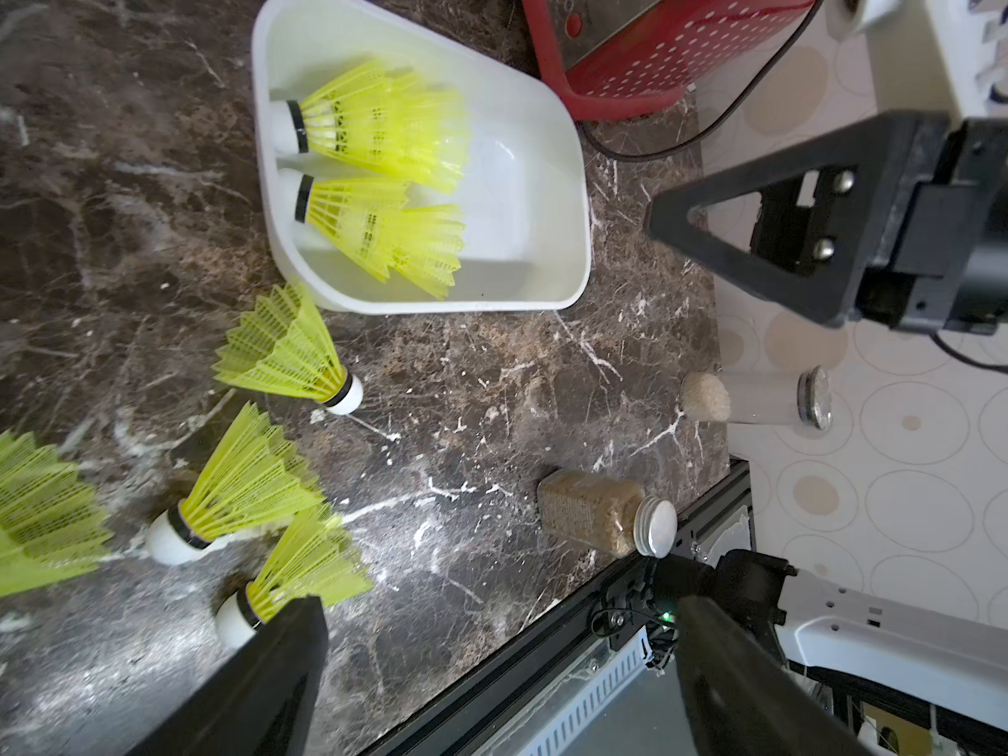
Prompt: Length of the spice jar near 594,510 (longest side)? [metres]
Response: 0.119m

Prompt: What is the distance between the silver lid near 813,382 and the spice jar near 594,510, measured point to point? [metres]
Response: 0.313m

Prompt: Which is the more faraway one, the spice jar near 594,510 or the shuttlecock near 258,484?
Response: the spice jar

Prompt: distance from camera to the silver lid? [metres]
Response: 0.469m

